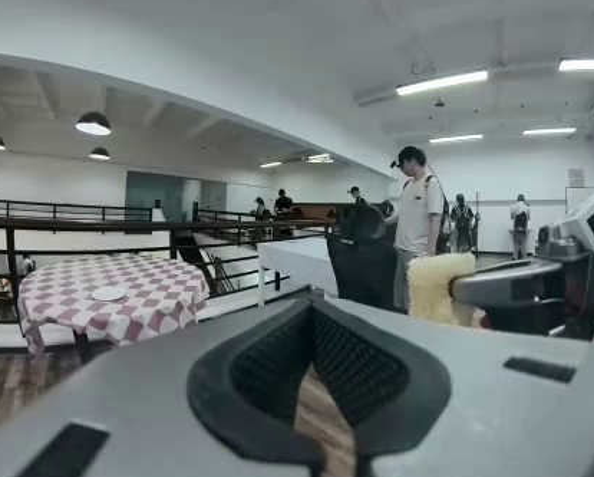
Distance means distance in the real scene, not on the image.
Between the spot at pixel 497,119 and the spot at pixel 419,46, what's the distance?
approx. 279.0 cm

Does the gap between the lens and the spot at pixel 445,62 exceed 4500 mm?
no

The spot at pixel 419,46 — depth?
approx. 193.1 cm

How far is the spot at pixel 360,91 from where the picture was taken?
approx. 319.2 cm

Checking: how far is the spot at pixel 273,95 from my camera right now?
approx. 211.5 cm

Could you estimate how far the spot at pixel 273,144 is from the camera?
approx. 587.7 cm

